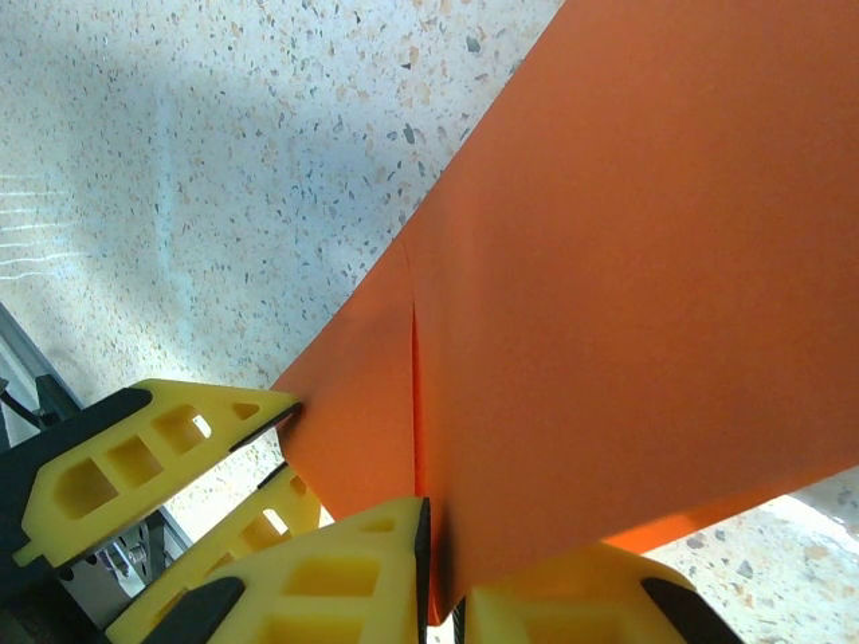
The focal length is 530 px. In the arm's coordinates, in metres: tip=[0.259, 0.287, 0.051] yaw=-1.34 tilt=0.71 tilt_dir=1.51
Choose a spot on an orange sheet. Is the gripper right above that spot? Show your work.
Orange sheet: at (627, 264)
Going straight down, the gripper lands at: (439, 522)
Offset right in the image ≈ 0.022 m
Offset up in the image ≈ 0.045 m
Image right, in the arm's axes = (cos(yaw), sin(yaw)) = (cos(-1.34), sin(-1.34)) = (0.229, -0.973)
Image up, in the arm's axes = (-sin(yaw), cos(yaw)) = (0.973, 0.229)
Move = offset right × image right + offset up × image up = 0.022 × (0.229, -0.973) + 0.045 × (0.973, 0.229) = (0.049, -0.011) m
New position = tip + move = (0.259, 0.287) + (0.049, -0.011) = (0.308, 0.276) m
Distance to move = √(0.049² + (-0.011)²) = 0.050 m
Lined up (within 0.02 m)? 0.050 ≥ 0.02, so no
